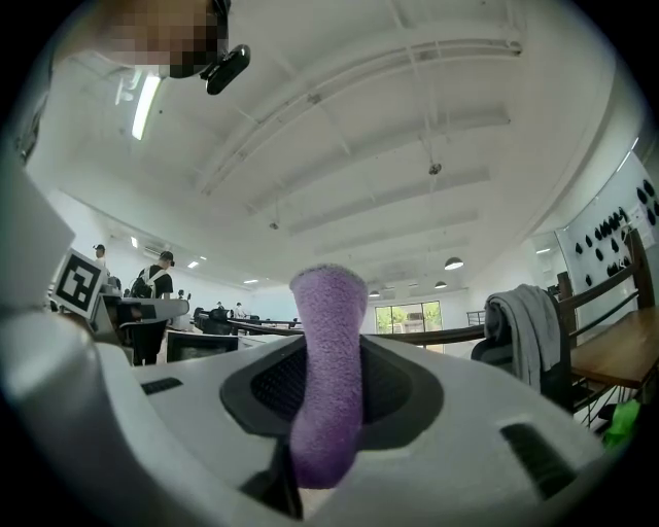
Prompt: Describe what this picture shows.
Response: A fisheye view from a gripper shows a purple fuzzy object up close, with a large white room behind it containing chairs, tables and a few people.

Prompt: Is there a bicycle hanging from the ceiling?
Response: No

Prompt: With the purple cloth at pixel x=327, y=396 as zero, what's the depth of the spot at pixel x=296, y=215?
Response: 12.8 feet

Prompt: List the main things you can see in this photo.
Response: Purple fuzzy object, gripper, chairs, grey cloth, wooden table, people, windows, ceiling lights

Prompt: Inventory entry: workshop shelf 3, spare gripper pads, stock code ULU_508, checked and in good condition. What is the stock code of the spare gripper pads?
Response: The stock code of the spare gripper pads is ULU_508.

